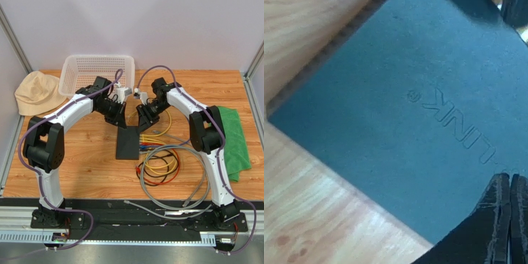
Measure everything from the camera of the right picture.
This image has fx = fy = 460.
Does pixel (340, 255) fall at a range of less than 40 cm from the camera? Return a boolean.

True

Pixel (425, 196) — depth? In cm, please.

Approx. 21.6 cm.

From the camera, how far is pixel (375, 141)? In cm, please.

Approx. 20.2 cm.

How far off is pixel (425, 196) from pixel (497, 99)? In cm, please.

Approx. 5.6 cm.

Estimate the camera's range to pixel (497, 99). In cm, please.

Approx. 21.2 cm.

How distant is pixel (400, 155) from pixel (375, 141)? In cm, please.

Approx. 1.3 cm.

